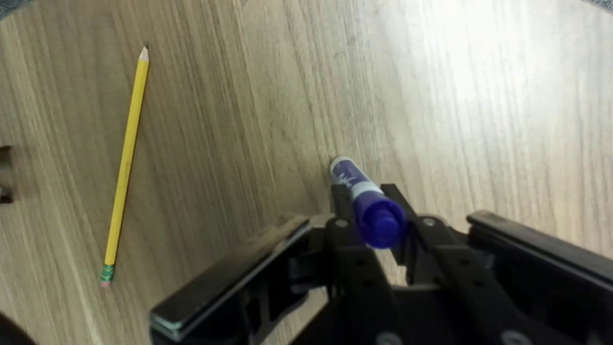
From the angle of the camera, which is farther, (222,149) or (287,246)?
(222,149)

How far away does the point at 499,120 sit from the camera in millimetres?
238

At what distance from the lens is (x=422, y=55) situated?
0.237 meters

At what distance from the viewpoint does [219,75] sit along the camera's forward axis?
0.829 feet

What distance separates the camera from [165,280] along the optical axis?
0.932ft

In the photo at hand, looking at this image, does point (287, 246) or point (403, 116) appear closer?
point (287, 246)

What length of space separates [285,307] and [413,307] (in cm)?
3.7

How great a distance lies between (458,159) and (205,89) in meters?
0.187

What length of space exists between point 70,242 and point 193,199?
0.361 ft

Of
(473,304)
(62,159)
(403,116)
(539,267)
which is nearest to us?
(473,304)

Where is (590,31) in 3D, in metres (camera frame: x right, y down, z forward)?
(0.179, -0.090, 0.222)

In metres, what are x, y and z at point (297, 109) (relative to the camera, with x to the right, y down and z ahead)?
(-0.007, -0.046, 0.252)

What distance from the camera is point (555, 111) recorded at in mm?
233

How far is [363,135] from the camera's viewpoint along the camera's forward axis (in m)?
0.251

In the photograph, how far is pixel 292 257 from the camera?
11.2 cm

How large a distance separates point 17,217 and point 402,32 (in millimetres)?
330

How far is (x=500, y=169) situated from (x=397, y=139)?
0.074 meters

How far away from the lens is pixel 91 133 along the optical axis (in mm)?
268

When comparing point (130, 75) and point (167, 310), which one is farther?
point (130, 75)

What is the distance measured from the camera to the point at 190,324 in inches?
3.19

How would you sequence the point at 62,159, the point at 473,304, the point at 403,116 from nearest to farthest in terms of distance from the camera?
the point at 473,304, the point at 403,116, the point at 62,159

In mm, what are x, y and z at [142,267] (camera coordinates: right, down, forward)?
(-133, 75, 283)

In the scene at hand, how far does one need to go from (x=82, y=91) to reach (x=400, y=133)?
0.777 ft
